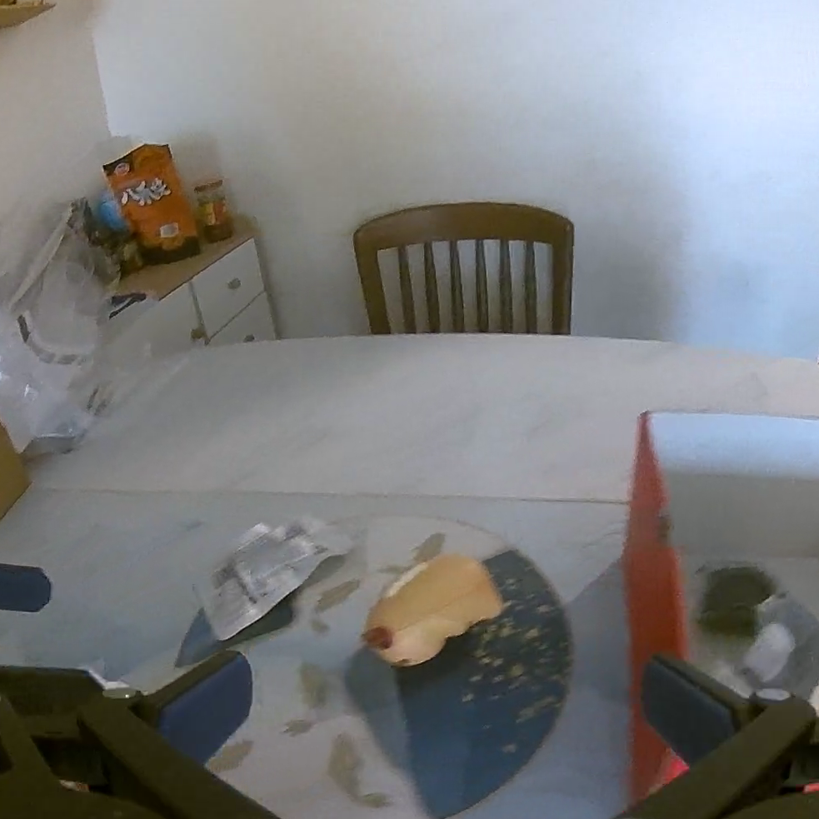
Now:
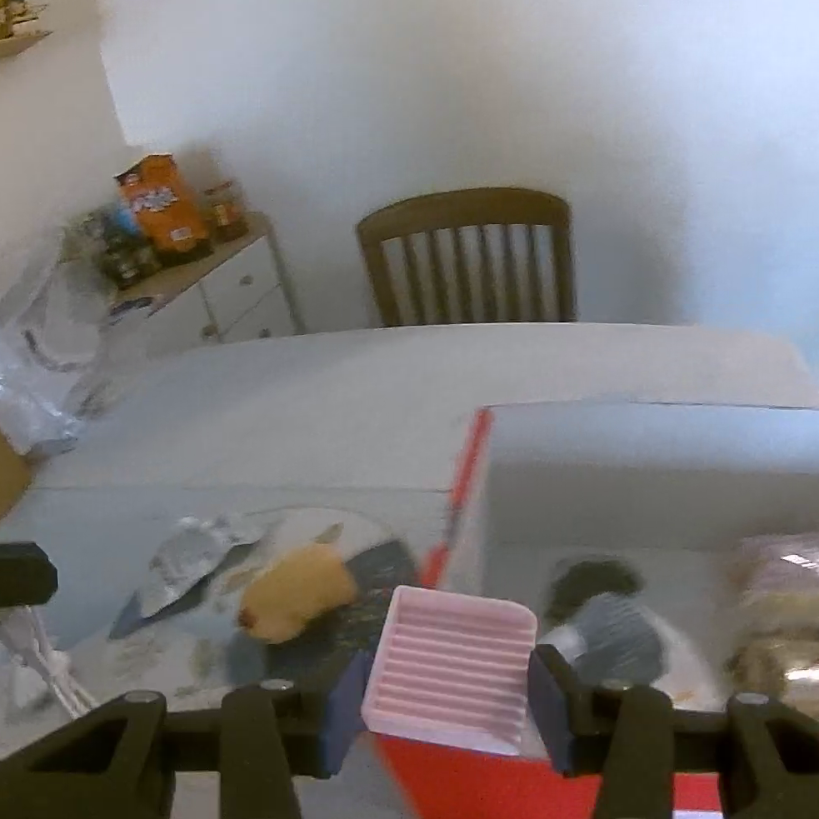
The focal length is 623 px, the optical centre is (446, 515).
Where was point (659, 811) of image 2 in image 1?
on the gripper
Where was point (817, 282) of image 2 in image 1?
[802, 311]
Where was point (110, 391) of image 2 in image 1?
[113, 387]
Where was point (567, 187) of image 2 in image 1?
[566, 206]
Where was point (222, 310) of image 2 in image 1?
[210, 313]
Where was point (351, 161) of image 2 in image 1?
[349, 167]
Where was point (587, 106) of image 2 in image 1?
[595, 128]
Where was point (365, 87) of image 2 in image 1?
[371, 93]
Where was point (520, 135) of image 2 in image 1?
[525, 152]
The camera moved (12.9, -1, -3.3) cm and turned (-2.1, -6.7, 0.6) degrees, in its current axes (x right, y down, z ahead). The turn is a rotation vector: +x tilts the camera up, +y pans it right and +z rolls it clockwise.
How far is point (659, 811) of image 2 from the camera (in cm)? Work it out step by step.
In image 1: it moves with the camera, so can't triangulate
Estimated depth ≈ 6.0 cm
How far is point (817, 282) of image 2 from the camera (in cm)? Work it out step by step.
In image 1: (802, 311)
Lens distortion: too large to triangulate
Estimated depth ≈ 110.1 cm
